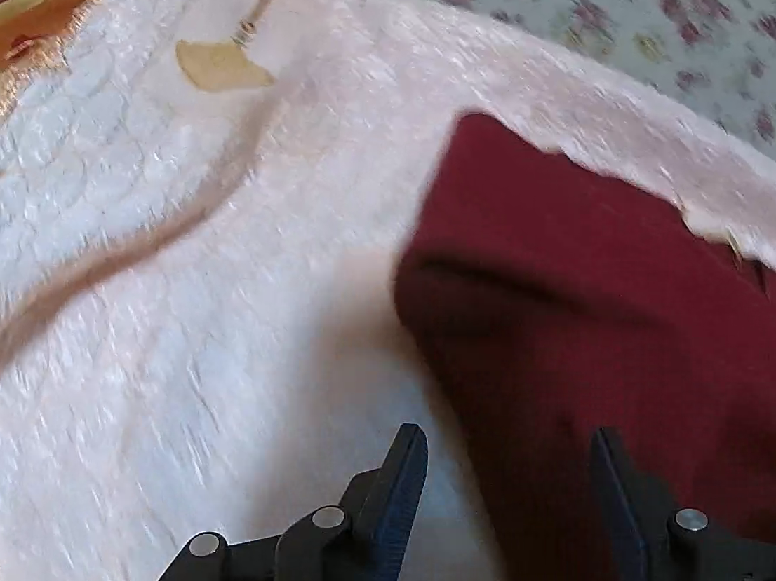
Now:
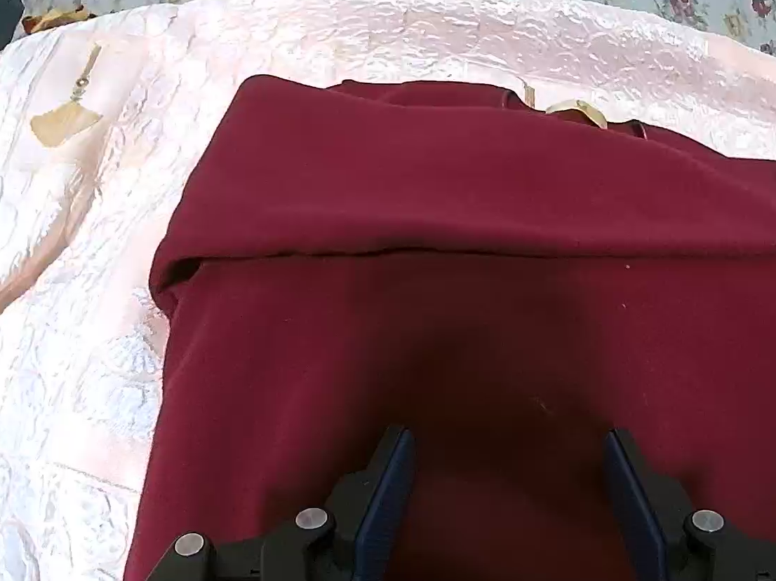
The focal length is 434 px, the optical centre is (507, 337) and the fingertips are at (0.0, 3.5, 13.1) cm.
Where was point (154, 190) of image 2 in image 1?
[330, 197]
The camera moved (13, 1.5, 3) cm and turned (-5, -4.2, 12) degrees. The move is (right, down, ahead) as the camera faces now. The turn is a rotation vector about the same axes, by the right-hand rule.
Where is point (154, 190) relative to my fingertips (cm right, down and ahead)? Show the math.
In image 1: (330, 197)
Lens distortion: too large to triangulate
Estimated depth ≈ 18.3 cm
Right of the camera ≈ -21.0 cm
Down from the camera ≈ -8.8 cm
From the fingertips = (right, down, depth) - fingertips = (-21.0, -8.8, 18.3) - (0.0, 3.5, 13.1) = (-21.0, -12.3, 5.2) cm
Would the fingertips close on that exact spot? no
